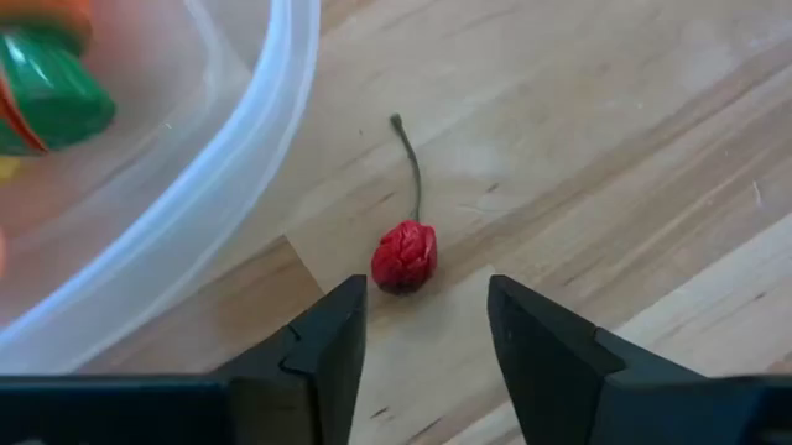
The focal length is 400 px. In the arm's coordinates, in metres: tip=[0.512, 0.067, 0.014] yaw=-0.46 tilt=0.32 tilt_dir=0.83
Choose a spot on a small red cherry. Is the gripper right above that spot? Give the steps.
Small red cherry: at (405, 257)
Where the gripper would land: (427, 286)
Error right in the picture ≈ -0.008 m
Error up in the picture ≈ 0.011 m
Picture right, in the arm's axes = (cos(yaw), sin(yaw)) = (cos(-0.46), sin(-0.46)) = (0.896, -0.444)
Picture up, in the arm's axes = (-sin(yaw), cos(yaw)) = (0.444, 0.896)
Move = error right × picture right + error up × picture up = -0.008 × (0.896, -0.444) + 0.011 × (0.444, 0.896) = (-0.002, 0.013) m
Target = tip + move = (0.512, 0.067) + (-0.002, 0.013) = (0.510, 0.080) m
Distance to move = √((-0.002)² + 0.013²) = 0.013 m
Lined up (within 0.02 m)? 0.013 < 0.02, so yes
